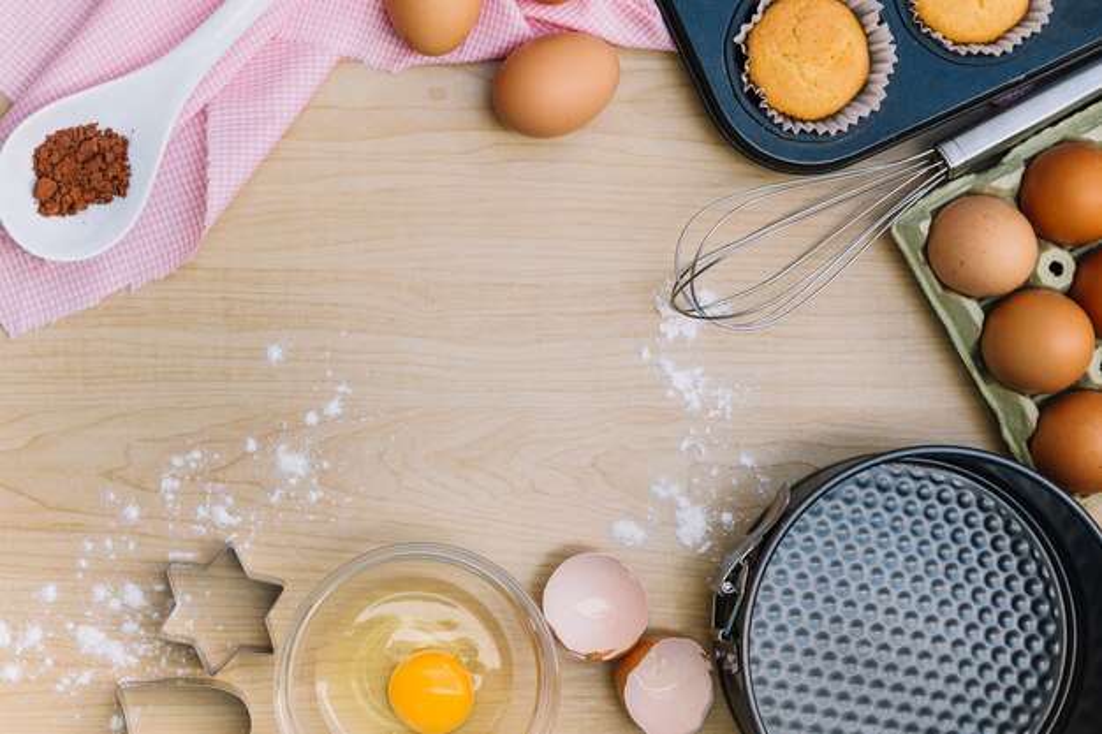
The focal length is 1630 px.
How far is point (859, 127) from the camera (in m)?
0.731
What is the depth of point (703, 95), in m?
0.736
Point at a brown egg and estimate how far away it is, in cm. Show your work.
Pixel: (555, 83)
Edges: (497, 110), (618, 58)
Apparent size = sqrt((618 - 497)^2 + (110 - 58)^2) = 132 px
Real size: about 5.7 cm
Depth = focal length * real size / apparent size = 1630 * 5.7 / 132 = 70.4 cm
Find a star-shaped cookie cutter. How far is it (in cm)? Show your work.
Pixel: (198, 623)
Edges: (199, 660), (238, 551)
Apparent size = sqrt((238 - 199)^2 + (660 - 551)^2) = 116 px
Real size: about 5.1 cm
Depth = focal length * real size / apparent size = 1630 * 5.1 / 116 = 71.7 cm
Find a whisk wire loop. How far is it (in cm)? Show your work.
Pixel: (822, 273)
Edges: (671, 301), (942, 164)
Apparent size = sqrt((942 - 671)^2 + (301 - 164)^2) = 304 px
Real size: about 13.9 cm
Depth = focal length * real size / apparent size = 1630 * 13.9 / 304 = 74.5 cm
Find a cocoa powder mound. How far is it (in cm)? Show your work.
Pixel: (81, 169)
Edges: (36, 196), (129, 141)
Apparent size = sqrt((129 - 36)^2 + (196 - 141)^2) = 108 px
Real size: about 4.8 cm
Depth = focal length * real size / apparent size = 1630 * 4.8 / 108 = 72.4 cm
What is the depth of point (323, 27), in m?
0.728
